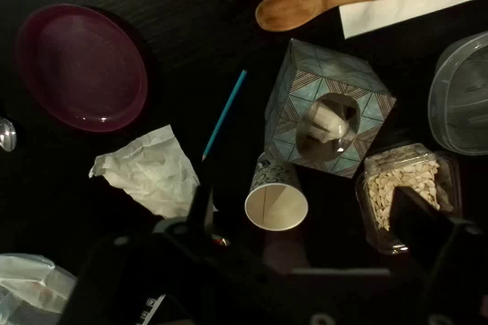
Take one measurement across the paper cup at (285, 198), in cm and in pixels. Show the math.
Physical size ~ 8.4 cm
Endpoints: (250, 186), (308, 206)
Apparent size = sqrt((308 - 250)**2 + (206 - 186)**2) = 61 px
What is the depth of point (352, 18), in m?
0.429
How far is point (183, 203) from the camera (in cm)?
60.8
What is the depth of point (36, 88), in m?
0.509
